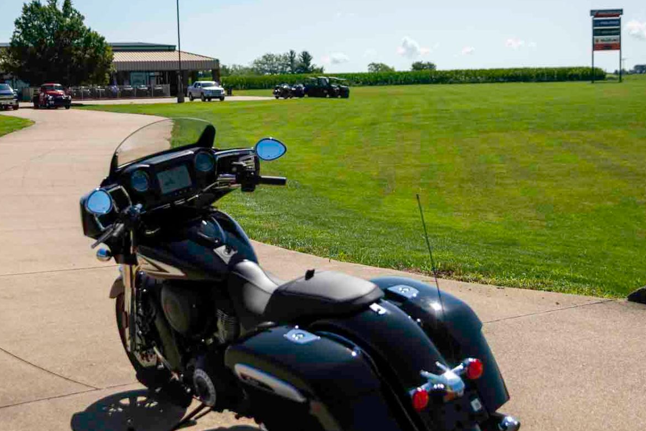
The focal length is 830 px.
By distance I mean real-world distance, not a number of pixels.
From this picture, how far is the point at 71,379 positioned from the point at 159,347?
1042 mm

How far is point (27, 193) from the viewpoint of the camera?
1350 centimetres

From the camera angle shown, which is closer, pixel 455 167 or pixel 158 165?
pixel 158 165

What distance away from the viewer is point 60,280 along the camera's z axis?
25.3 feet

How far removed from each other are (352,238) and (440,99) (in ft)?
115

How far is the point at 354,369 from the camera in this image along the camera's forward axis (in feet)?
10.5

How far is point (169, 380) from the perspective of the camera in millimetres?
4647

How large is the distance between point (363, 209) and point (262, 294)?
9.82m

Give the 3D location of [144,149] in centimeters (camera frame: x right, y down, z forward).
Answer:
(-102, -38, 474)

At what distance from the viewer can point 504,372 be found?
17.5 ft

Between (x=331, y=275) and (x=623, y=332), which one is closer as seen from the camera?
(x=331, y=275)

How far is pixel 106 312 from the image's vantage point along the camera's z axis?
6660mm

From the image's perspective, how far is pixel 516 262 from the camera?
30.1 feet

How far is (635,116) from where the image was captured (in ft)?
96.4

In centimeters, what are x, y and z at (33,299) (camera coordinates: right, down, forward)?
(-246, 72, 700)

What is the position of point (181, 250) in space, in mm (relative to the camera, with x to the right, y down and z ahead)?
(-717, 179, 4211)

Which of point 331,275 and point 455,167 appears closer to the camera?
point 331,275

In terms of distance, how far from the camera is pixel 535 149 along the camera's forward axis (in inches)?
855

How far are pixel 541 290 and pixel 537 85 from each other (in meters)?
62.8

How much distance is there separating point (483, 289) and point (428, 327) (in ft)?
12.9

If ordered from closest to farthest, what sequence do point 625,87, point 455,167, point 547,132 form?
point 455,167
point 547,132
point 625,87

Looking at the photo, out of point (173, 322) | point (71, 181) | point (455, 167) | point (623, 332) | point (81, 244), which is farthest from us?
point (455, 167)

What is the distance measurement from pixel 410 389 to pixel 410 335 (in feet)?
0.77
